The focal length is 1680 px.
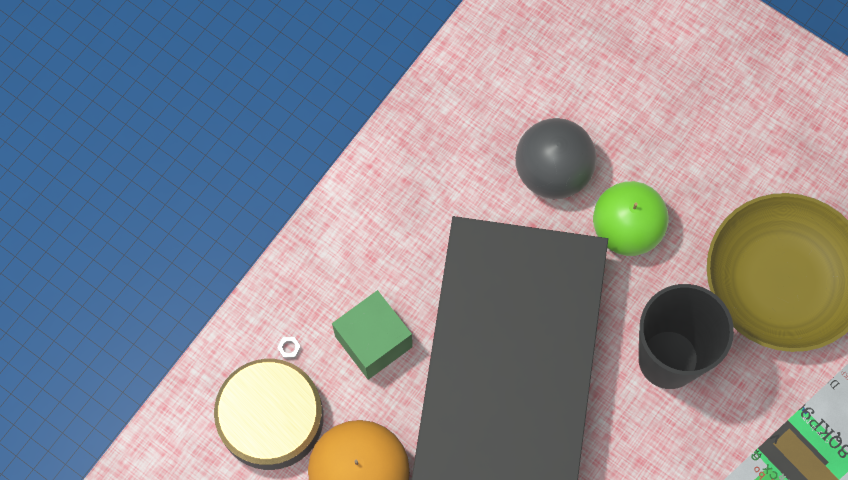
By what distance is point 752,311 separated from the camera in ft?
4.492

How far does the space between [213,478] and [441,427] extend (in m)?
0.193

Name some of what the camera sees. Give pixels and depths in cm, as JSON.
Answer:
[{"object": "bowl", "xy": [783, 271], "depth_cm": 138.0}, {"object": "block", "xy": [372, 334], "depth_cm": 132.5}]

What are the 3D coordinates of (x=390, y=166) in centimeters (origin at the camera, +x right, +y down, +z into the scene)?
(-2.8, -6.2, 141.4)

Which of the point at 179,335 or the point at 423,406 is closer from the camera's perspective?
the point at 423,406

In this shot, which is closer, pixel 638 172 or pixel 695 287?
pixel 695 287

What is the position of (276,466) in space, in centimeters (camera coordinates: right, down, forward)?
(-11.6, 17.9, 132.2)

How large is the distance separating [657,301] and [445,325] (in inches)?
6.55

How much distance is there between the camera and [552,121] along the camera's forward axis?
1364mm

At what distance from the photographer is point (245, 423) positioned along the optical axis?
4.315ft

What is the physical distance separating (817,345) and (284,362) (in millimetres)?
425

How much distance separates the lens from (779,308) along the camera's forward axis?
1.371 metres

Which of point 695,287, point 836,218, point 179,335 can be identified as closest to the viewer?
point 695,287

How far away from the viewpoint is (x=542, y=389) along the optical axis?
1.300m

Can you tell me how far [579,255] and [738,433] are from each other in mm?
193

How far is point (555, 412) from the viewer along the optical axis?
1295mm

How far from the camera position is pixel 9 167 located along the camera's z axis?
2.210 meters

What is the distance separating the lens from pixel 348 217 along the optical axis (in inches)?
55.16
